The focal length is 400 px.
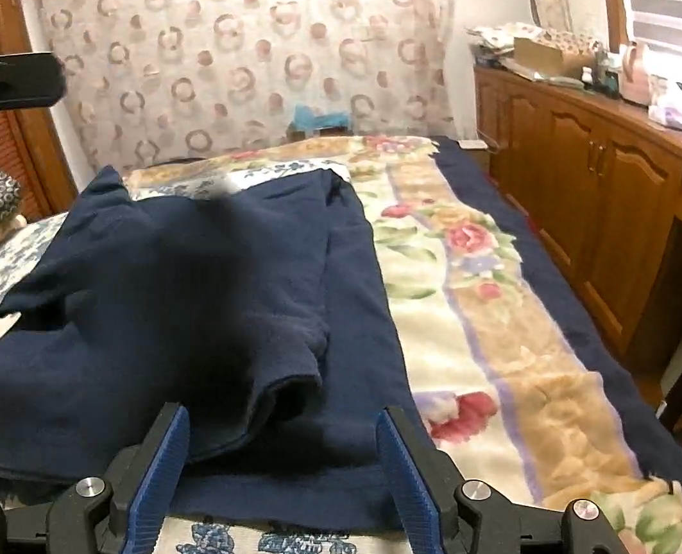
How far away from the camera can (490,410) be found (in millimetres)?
449

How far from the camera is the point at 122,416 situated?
15.0 cm

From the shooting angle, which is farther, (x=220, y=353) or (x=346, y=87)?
(x=346, y=87)

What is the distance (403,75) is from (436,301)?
67.01 inches

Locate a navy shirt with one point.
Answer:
(197, 301)

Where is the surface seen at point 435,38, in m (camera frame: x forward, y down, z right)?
(1.806, -1.270, 0.546)

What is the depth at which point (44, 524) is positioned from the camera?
5.2 cm

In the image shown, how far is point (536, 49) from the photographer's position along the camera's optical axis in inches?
52.71

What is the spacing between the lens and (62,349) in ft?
0.61

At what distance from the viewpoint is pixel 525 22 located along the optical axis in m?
1.75

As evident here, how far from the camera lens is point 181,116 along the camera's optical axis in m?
1.99

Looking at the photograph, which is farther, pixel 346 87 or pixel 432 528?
pixel 346 87

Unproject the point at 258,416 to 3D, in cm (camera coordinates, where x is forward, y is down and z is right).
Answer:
(14.0, 5.2, -3.0)

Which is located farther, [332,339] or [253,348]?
[332,339]

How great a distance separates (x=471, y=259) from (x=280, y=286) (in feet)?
1.97

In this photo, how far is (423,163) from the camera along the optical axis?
1.24 meters

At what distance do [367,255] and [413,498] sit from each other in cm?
19.2

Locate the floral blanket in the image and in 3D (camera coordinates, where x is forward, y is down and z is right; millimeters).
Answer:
(498, 320), at (596, 65, 254)

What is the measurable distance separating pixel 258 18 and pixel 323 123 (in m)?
0.69
